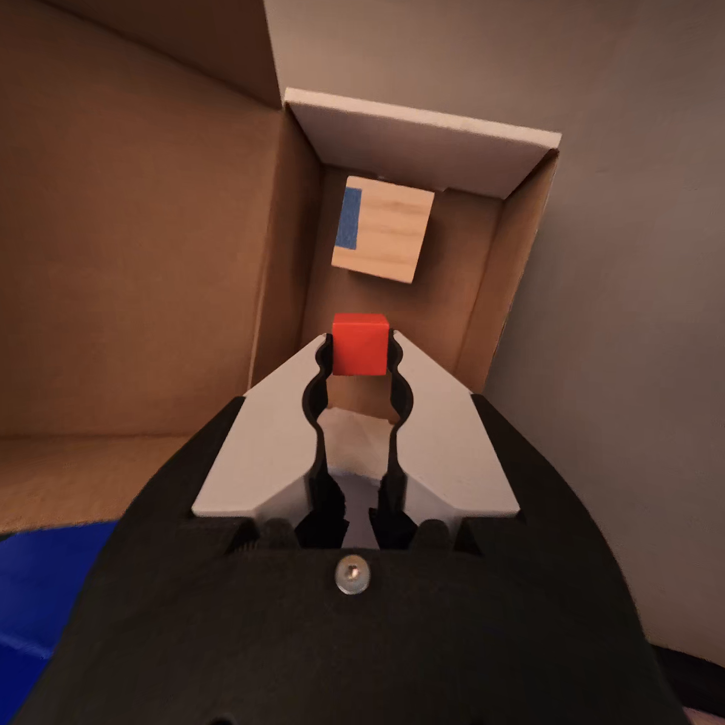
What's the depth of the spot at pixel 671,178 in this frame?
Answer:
150 millimetres from the camera.
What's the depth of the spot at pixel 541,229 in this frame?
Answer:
163 millimetres from the camera.
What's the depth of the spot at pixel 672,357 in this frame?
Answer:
167 millimetres from the camera.
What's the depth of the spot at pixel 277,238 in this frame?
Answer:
139 millimetres from the camera.
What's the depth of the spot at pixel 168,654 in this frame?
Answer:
42 millimetres from the camera.
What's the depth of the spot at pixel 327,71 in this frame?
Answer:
160 millimetres from the camera.
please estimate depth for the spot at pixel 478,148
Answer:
About 119 millimetres from the camera.
